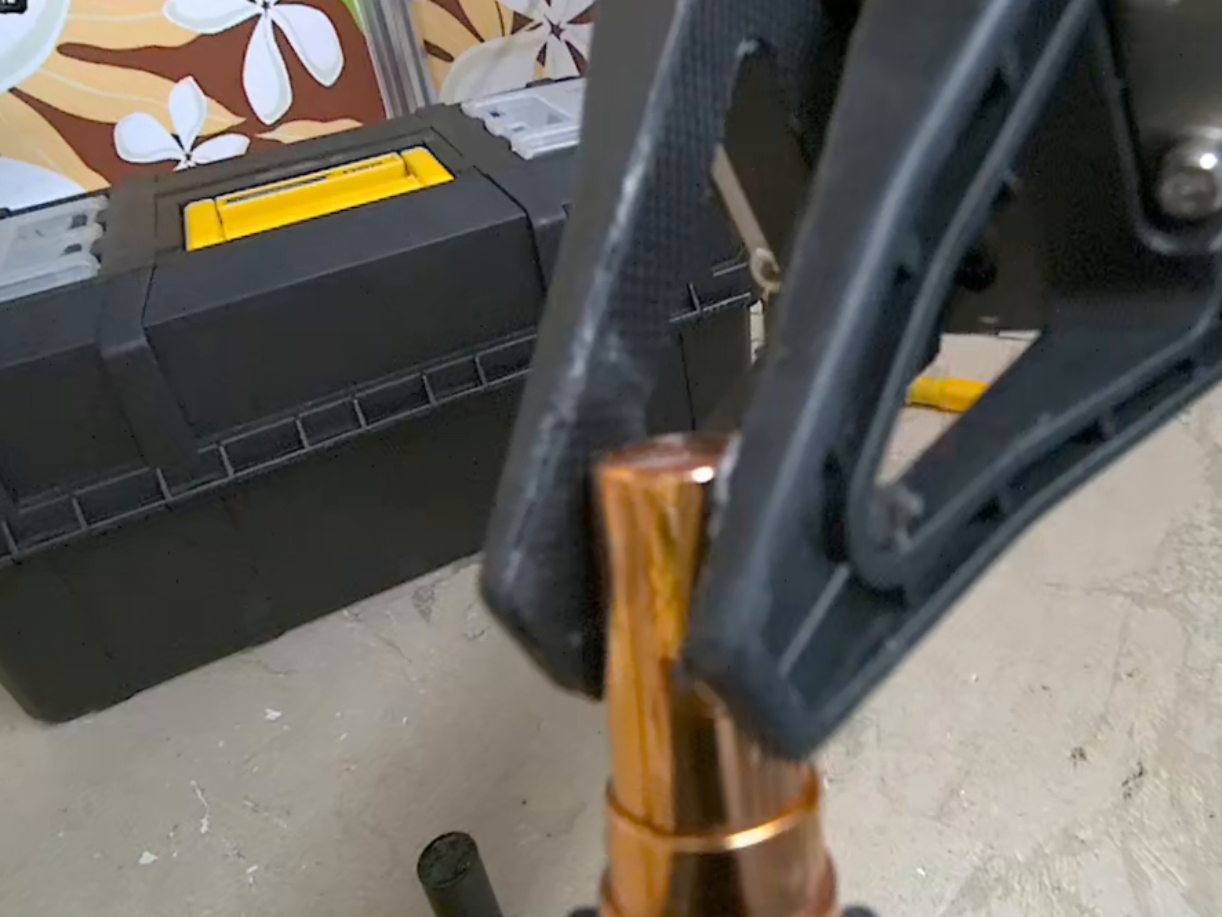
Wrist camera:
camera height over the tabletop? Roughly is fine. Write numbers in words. thirty-one centimetres
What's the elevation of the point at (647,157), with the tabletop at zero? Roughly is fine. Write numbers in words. twenty-nine centimetres
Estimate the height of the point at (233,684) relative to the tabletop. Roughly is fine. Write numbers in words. zero centimetres
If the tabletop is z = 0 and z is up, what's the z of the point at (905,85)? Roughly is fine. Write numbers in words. twenty-nine centimetres
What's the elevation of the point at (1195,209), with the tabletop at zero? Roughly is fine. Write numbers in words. twenty-eight centimetres
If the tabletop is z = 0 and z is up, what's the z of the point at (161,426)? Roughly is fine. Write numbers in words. thirteen centimetres
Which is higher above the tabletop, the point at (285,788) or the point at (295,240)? the point at (295,240)
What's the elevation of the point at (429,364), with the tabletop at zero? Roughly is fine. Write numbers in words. twelve centimetres
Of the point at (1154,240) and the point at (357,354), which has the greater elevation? the point at (1154,240)
